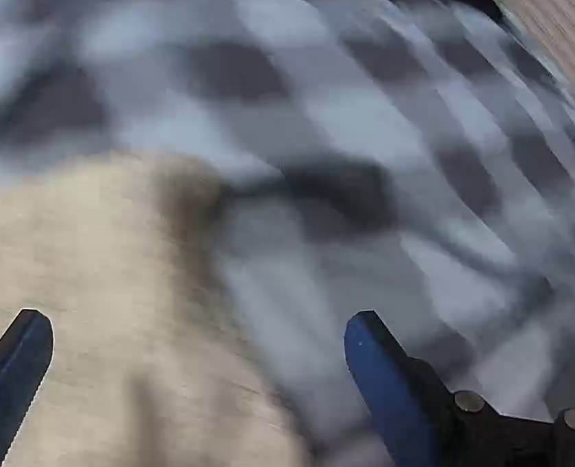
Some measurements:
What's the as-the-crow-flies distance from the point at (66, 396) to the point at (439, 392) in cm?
They're about 14.7 cm apart.
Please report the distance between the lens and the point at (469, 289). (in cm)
About 28.5 cm from the camera.
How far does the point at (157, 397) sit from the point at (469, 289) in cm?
Somewhere around 22.6 cm.
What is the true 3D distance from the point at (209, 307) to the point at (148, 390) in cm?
I get 5.6 cm.
